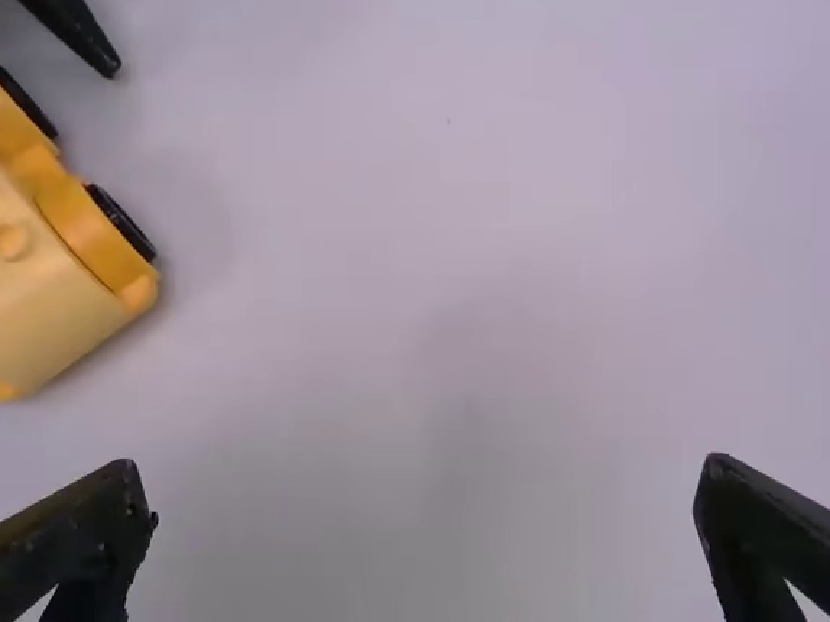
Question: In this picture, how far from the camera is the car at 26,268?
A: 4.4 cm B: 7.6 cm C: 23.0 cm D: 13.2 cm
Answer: D

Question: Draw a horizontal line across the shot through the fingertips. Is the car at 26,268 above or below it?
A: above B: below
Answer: A

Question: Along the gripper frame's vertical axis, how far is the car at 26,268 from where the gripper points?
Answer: 1.8 cm up

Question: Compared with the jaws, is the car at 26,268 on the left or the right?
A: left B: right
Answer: A

